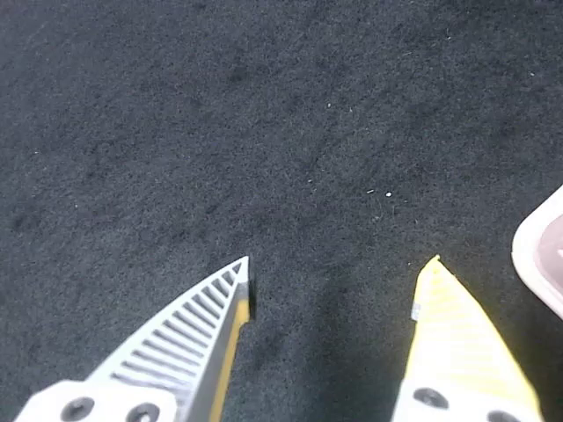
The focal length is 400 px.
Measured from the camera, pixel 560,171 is 0.179 m away.
